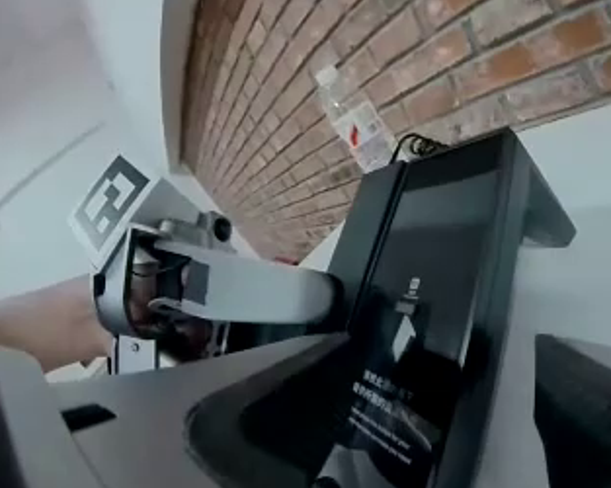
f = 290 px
**Question:** The spot at (469, 225) is less than 60 millimetres from camera, true? (yes/no)
**Answer:** No

**Question:** closer one? the spot at (194, 51) / the spot at (344, 299)
**Answer:** The spot at (344, 299), it seems.

**Question:** Need depth of the spot at (426, 176) from the camera.
**Answer:** The depth is 119 millimetres.

